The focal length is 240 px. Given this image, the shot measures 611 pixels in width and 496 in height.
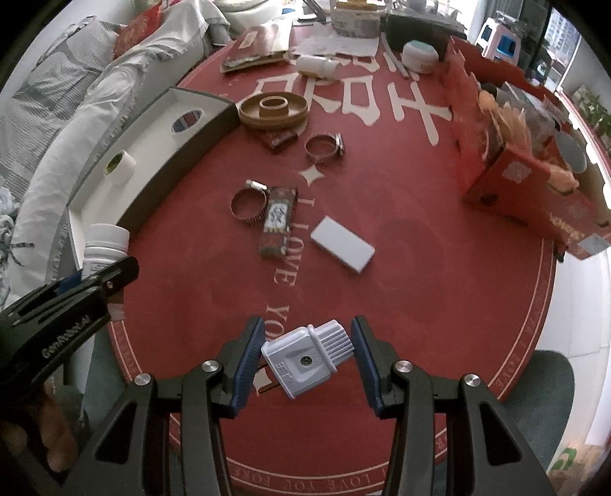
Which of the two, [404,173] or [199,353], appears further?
[404,173]

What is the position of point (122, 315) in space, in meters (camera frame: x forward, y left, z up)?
(0.137, 0.143, -0.042)

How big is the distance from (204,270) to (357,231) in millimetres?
145

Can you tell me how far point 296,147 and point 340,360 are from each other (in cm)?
21.7

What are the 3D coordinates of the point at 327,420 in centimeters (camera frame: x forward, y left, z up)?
(15.9, -1.5, -12.9)

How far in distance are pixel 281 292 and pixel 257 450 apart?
0.482 ft

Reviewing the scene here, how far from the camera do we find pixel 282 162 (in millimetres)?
231

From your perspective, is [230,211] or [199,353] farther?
[230,211]

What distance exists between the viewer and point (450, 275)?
0.181 metres

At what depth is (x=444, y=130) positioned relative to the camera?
0.228 metres

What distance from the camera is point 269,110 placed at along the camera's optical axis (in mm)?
227

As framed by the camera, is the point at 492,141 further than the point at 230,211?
No

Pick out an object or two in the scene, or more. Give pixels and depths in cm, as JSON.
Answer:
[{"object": "red cloth", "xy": [420, 244], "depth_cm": 19.1}, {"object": "tilted white plug", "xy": [307, 357], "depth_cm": 10.7}, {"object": "white box", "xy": [342, 249], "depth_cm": 18.7}]

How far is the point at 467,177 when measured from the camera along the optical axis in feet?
0.591

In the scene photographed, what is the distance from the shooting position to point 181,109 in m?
0.292

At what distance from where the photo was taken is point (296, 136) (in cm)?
23.3

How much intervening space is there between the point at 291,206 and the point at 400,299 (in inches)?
4.80

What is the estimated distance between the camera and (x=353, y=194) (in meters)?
0.211
